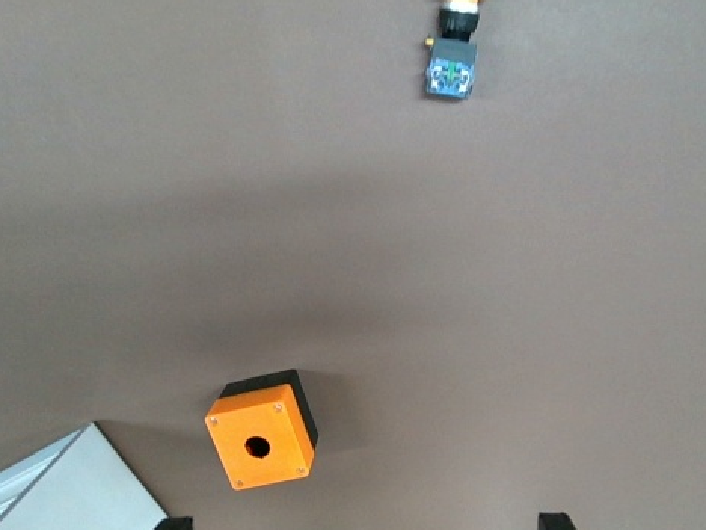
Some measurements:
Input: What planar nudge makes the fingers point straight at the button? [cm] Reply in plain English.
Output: Approximately 4.7 centimetres right and 22.5 centimetres up.
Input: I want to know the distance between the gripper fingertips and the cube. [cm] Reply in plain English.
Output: The cube is 35.3 centimetres away.
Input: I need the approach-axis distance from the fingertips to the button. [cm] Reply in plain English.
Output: 28.9 centimetres or so.
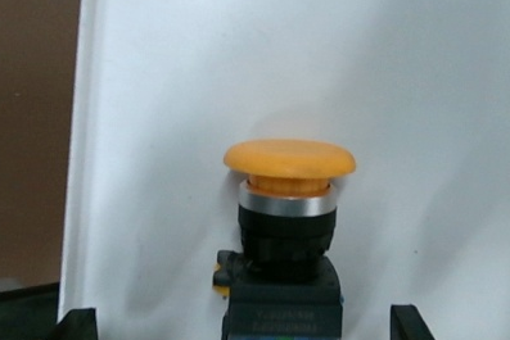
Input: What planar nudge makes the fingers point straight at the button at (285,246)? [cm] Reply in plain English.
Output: Approximately 1.4 centimetres right and 2.6 centimetres up.
